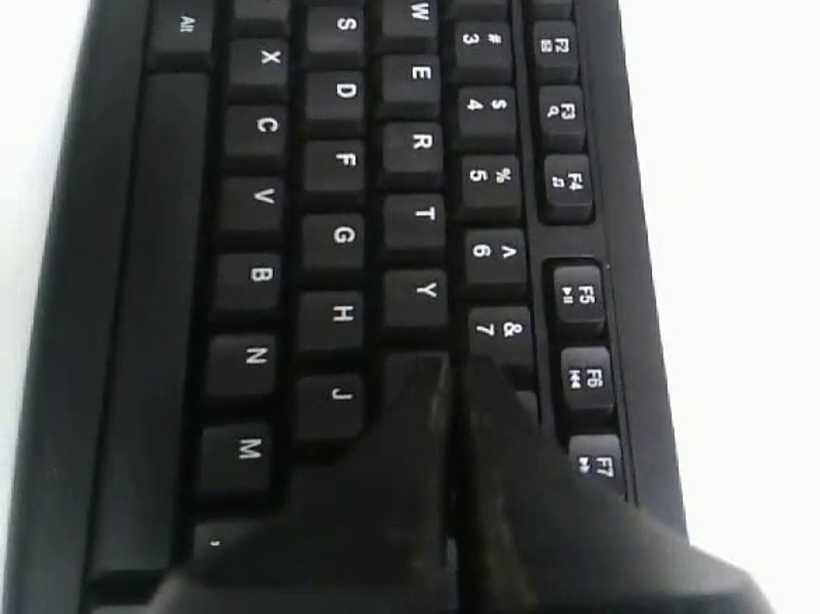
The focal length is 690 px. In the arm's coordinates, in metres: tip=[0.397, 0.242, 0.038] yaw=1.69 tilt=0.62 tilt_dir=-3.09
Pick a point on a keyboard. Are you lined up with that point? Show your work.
Keyboard: at (350, 158)
Going straight down, the gripper lands at: (443, 442)
Offset right in the image ≈ -0.024 m
Offset up in the image ≈ 0.067 m
Image right, in the arm's axes = (cos(yaw), sin(yaw)) = (cos(1.69), sin(1.69)) = (-0.119, 0.993)
Image up, in the arm's axes = (-sin(yaw), cos(yaw)) = (-0.993, -0.119)
Move = offset right × image right + offset up × image up = -0.024 × (-0.119, 0.993) + 0.067 × (-0.993, -0.119) = (-0.064, -0.032) m
Goal = tip + move = (0.397, 0.242) + (-0.064, -0.032) = (0.333, 0.210) m
Distance to move = √((-0.064)² + (-0.032)²) = 0.072 m
Lined up (within 0.02 m)? 0.072 ≥ 0.02, so no
